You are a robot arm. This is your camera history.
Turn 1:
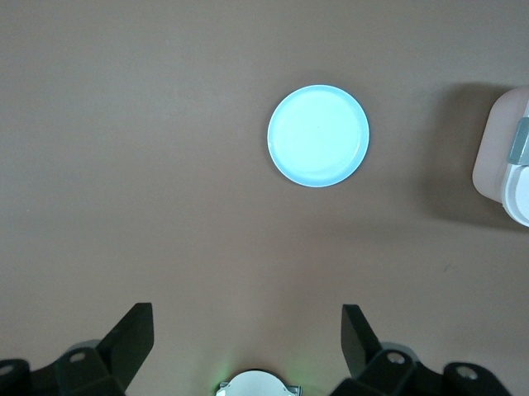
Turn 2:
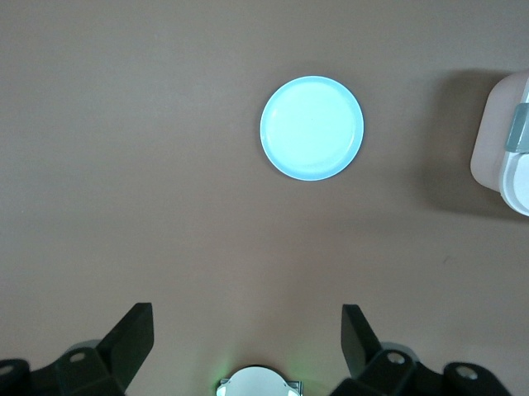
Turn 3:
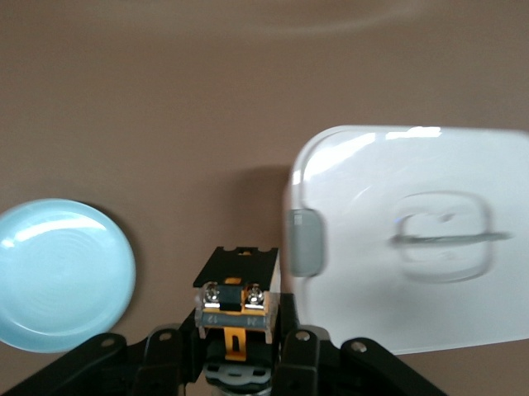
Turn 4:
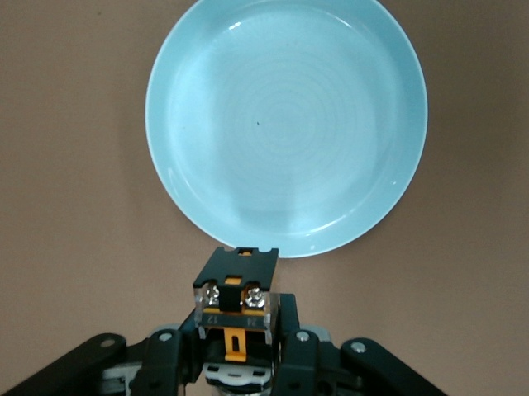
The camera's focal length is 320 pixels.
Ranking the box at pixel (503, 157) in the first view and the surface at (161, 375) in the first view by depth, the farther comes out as the surface at (161, 375) in the first view.
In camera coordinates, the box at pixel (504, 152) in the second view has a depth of 465 mm.
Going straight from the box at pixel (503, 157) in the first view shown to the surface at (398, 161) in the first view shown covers 163 mm.
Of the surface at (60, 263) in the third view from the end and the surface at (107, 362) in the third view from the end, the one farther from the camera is the surface at (60, 263) in the third view from the end.
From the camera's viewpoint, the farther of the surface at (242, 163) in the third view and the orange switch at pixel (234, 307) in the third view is the surface at (242, 163) in the third view.
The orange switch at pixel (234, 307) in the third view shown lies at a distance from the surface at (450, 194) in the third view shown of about 311 mm.
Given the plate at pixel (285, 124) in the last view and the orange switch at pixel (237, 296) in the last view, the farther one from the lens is the plate.
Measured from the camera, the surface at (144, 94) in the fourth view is 225 mm away.
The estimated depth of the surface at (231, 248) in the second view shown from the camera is 659 mm.
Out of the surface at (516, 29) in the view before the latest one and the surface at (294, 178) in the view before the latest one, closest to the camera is the surface at (294, 178) in the view before the latest one.
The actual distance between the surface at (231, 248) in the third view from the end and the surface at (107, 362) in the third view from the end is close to 547 mm.
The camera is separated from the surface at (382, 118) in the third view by 504 mm.
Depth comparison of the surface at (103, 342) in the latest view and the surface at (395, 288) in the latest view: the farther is the surface at (395, 288) in the latest view.
